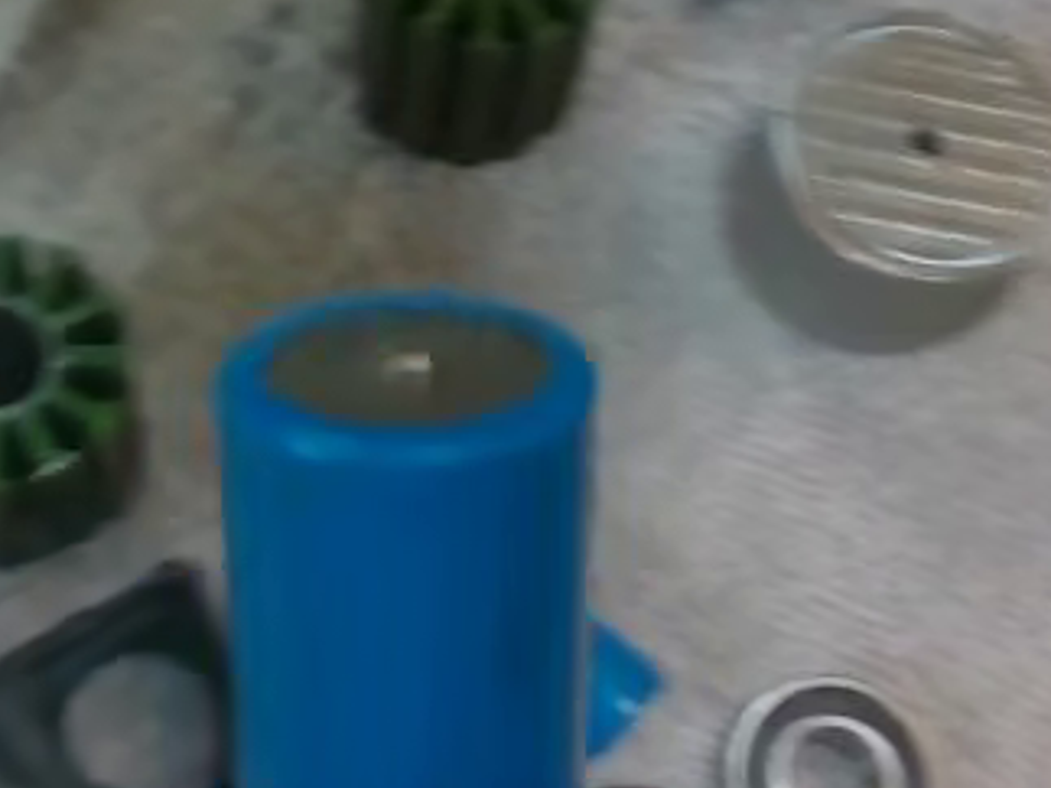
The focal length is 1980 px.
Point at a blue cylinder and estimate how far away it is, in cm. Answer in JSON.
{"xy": [408, 431], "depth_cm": 7.6}
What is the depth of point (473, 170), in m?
0.344
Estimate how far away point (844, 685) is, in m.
0.307
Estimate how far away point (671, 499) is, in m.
0.322
